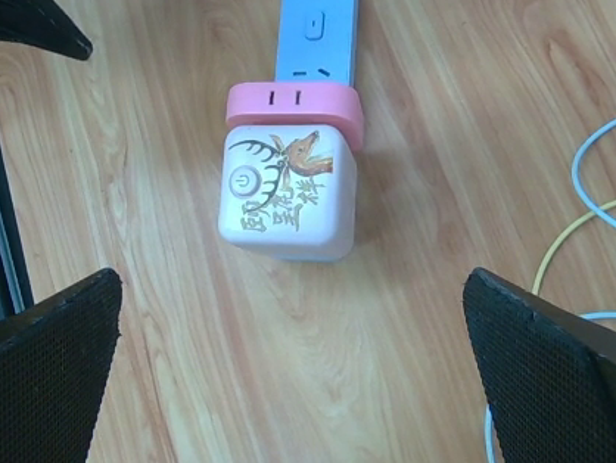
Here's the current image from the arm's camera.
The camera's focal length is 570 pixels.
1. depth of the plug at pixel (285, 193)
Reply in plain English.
That's 10.0 inches.
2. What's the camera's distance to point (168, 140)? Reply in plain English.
About 14.4 inches.
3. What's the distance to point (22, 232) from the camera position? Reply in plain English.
It's about 14.9 inches away.
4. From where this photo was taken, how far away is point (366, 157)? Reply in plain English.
Its depth is about 13.3 inches.
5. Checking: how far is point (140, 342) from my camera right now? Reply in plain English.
13.8 inches from the camera.
